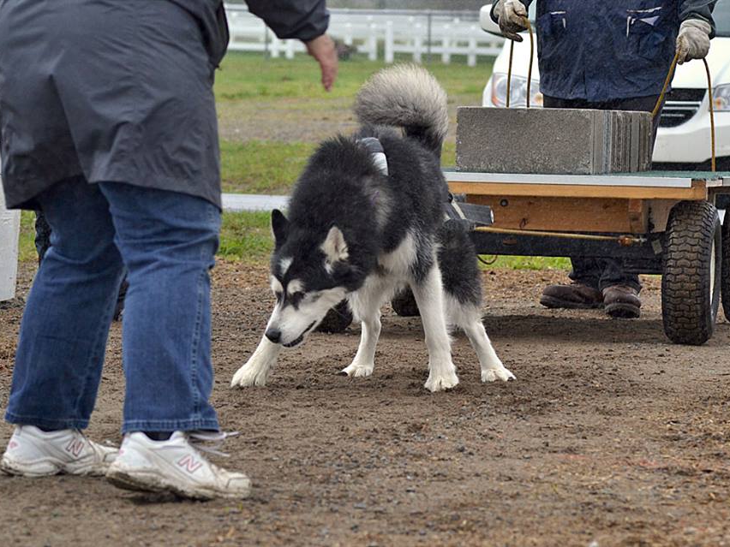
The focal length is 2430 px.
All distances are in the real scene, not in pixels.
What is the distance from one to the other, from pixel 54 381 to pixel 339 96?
4157cm

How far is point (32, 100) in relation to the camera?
6.20m

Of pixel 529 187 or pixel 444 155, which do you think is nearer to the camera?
pixel 529 187

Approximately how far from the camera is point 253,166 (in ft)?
96.4

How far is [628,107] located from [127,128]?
8118mm

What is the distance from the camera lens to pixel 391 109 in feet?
36.9

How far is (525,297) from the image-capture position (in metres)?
16.5

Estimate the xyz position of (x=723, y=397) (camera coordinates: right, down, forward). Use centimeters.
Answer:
(140, 48, 945)

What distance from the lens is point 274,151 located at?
31555mm

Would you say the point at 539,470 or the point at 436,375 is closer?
the point at 539,470

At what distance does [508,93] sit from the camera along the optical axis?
13.5m

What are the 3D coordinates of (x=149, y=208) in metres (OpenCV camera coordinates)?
(-0.54, -0.16, 6.09)

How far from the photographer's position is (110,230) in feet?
21.6

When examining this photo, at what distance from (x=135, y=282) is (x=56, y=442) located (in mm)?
795

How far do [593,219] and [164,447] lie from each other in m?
6.05

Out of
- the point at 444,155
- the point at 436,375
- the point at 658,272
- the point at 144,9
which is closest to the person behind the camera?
the point at 144,9

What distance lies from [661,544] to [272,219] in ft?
13.3

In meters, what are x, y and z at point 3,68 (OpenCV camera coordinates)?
(-0.94, -0.54, 6.34)

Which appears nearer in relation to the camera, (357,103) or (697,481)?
(697,481)

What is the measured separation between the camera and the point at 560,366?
35.8 ft

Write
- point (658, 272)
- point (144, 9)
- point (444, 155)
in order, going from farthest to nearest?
1. point (444, 155)
2. point (658, 272)
3. point (144, 9)

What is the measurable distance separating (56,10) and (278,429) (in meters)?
2.53

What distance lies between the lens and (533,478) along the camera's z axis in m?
6.95
